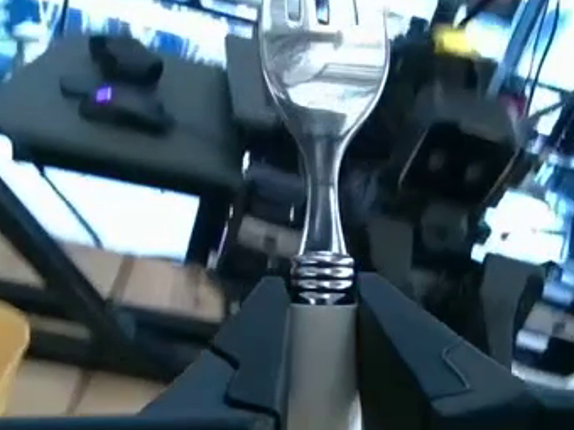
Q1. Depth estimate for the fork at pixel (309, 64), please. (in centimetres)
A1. 10.8 cm

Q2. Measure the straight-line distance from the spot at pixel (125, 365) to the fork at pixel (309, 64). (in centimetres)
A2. 38.7 cm

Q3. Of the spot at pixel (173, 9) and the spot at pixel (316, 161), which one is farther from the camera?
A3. The spot at pixel (173, 9)

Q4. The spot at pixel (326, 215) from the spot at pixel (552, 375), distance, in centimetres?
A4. 21.8 cm

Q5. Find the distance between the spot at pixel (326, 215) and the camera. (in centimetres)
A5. 10.4 cm

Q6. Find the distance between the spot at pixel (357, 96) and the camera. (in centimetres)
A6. 10.7 cm

